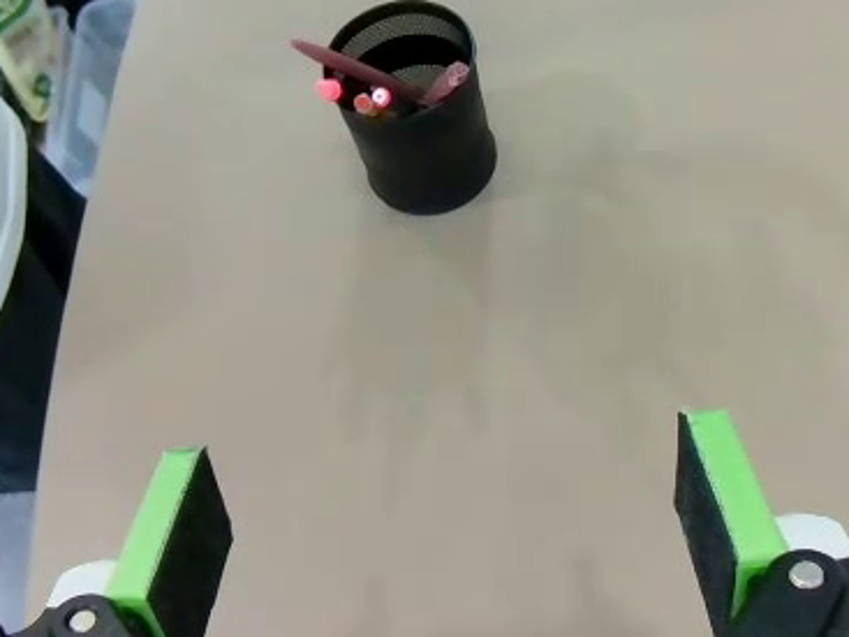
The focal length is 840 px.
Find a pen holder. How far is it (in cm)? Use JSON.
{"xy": [424, 154], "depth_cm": 45.2}
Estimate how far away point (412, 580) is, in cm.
40.4
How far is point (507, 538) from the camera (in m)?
0.407
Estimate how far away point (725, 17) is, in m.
0.540
